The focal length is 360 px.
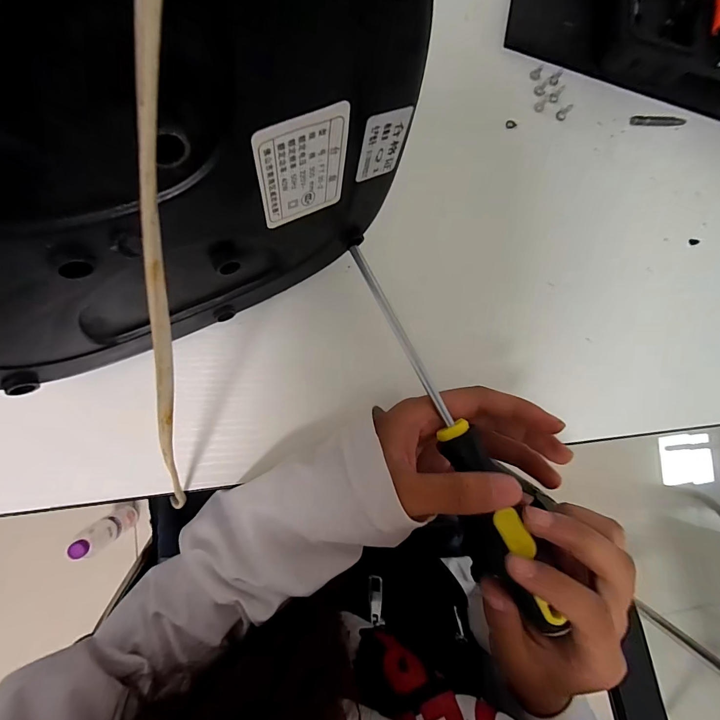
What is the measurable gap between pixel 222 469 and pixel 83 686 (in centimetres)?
12.7

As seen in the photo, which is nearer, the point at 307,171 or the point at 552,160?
the point at 307,171

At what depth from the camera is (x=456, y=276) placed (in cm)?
26.4

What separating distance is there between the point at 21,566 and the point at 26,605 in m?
0.107

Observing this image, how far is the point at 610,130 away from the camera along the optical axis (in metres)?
0.281

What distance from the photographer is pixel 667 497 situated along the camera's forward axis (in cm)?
116.0

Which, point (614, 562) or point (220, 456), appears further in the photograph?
point (220, 456)

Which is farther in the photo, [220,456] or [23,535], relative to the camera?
[23,535]

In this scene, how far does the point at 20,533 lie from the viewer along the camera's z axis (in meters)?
1.063

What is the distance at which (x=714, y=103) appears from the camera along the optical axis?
0.301m

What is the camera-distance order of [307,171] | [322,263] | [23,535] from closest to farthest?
1. [307,171]
2. [322,263]
3. [23,535]

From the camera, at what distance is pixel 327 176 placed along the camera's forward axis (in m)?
0.145

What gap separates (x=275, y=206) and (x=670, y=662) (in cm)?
180.8

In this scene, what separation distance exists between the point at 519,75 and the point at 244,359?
11.38 inches

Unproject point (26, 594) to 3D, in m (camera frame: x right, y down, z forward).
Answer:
(-0.959, 0.673, 1.046)

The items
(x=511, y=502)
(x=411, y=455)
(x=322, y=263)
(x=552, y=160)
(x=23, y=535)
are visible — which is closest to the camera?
(x=511, y=502)

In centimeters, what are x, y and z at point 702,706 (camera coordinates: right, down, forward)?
(105.7, 106.7, 112.3)

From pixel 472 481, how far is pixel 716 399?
0.441 m

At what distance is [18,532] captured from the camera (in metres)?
1.058

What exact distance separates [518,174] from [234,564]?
1.055 ft

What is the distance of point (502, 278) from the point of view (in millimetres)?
264

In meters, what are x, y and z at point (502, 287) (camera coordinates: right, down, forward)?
(0.103, -0.052, 0.263)

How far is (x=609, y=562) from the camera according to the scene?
163mm
